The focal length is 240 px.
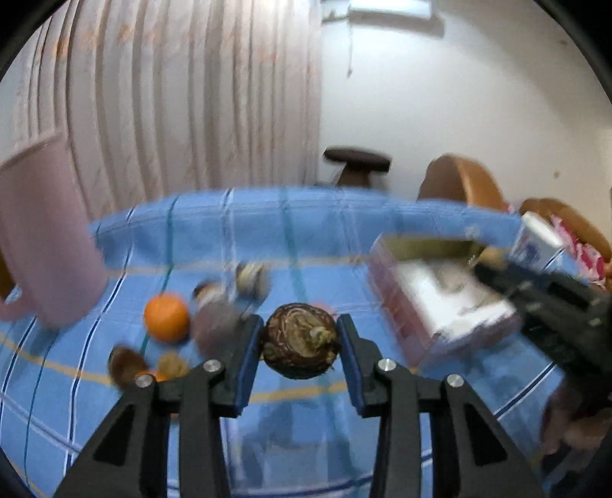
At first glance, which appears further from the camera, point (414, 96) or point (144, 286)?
point (414, 96)

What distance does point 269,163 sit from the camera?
1.63 m

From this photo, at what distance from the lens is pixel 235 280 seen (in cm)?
23.2

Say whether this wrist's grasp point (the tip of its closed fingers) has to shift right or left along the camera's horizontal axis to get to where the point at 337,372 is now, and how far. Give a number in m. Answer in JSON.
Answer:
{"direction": "right", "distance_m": 0.031}

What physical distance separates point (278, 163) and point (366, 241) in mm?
1672

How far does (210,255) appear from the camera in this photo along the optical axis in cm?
27.9

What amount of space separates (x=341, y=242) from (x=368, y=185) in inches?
74.44

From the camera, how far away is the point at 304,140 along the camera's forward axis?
2.01m

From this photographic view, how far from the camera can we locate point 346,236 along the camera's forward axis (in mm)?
302

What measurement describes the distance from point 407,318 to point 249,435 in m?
0.16

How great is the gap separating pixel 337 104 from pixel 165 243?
7.979 ft

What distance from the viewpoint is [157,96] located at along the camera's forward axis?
69.9 centimetres

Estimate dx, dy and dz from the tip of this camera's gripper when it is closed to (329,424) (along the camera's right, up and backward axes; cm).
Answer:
(2.2, -8.3, -0.9)

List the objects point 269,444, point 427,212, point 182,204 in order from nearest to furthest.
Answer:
point 269,444
point 182,204
point 427,212

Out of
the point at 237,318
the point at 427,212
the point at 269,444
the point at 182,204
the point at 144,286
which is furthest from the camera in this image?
the point at 427,212

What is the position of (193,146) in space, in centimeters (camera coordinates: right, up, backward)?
(-53.0, 57.8, -98.2)

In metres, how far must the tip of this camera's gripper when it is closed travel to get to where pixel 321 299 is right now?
0.12

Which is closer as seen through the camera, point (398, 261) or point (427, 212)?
point (398, 261)

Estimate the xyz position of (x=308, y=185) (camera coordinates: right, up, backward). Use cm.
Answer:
(9.2, 81.5, -240.0)

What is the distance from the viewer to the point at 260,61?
1093 mm

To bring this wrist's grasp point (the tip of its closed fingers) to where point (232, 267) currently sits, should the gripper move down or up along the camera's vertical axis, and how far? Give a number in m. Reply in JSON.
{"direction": "up", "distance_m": 0.028}

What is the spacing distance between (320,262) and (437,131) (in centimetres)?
241.0

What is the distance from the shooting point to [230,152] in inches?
44.98

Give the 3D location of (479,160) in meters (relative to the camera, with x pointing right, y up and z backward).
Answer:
(1.890, 1.059, -1.737)

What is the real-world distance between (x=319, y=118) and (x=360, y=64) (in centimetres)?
77.5

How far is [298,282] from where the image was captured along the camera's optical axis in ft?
0.87
